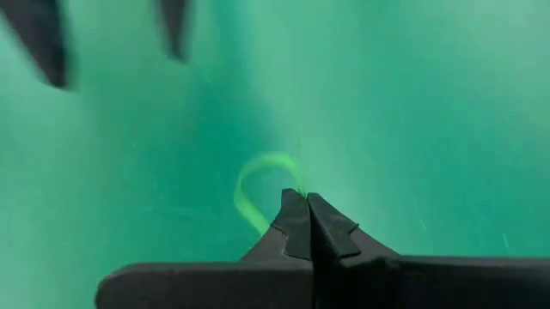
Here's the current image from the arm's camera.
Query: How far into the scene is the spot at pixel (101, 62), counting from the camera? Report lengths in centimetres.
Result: 27
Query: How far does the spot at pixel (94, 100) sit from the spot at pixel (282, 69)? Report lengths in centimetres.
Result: 18
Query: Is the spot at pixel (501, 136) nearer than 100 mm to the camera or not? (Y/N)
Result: N
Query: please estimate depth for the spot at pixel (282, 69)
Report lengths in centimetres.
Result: 26
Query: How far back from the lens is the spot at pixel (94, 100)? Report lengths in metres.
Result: 0.26
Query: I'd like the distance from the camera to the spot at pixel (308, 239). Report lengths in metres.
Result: 0.07
